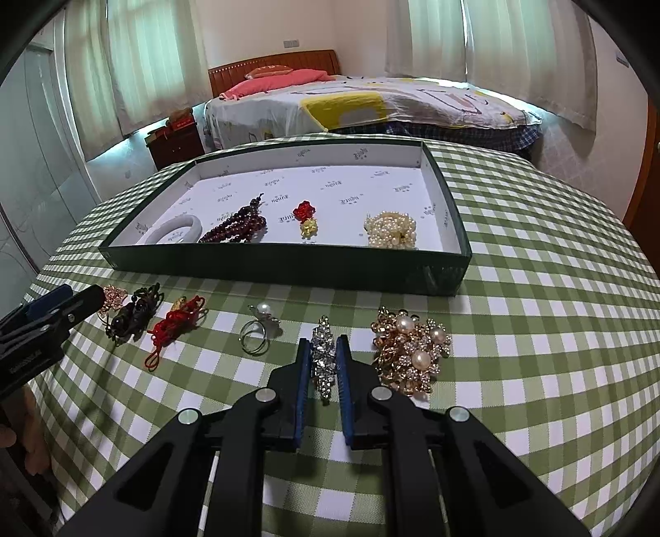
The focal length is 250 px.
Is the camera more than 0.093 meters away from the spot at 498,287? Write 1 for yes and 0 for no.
1

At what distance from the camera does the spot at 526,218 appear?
0.193 meters

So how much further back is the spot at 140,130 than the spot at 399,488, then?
1.524 meters

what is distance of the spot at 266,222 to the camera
0.221 meters

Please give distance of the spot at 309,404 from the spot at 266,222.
0.163 meters

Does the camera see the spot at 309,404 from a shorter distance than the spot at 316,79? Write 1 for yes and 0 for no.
1

